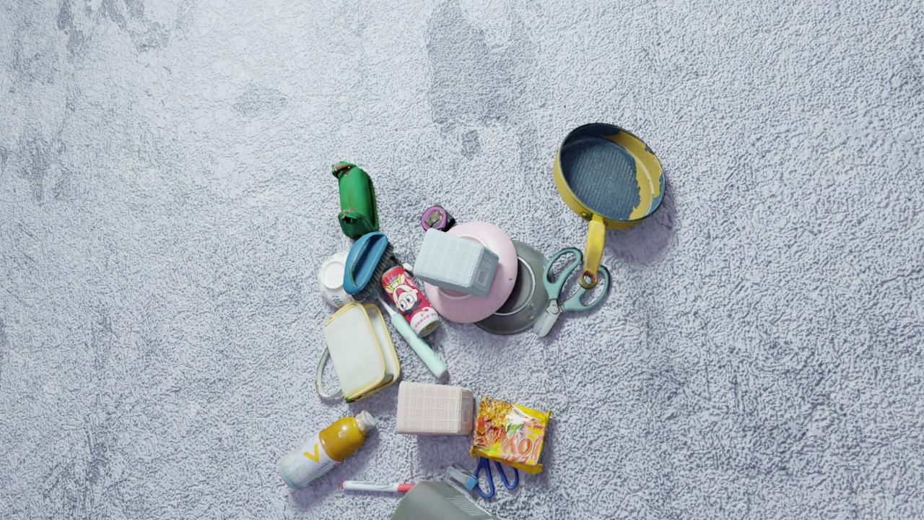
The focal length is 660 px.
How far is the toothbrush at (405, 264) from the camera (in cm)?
129.7
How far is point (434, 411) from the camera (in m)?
1.099
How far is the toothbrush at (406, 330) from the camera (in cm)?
123.2
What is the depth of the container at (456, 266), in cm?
113.3
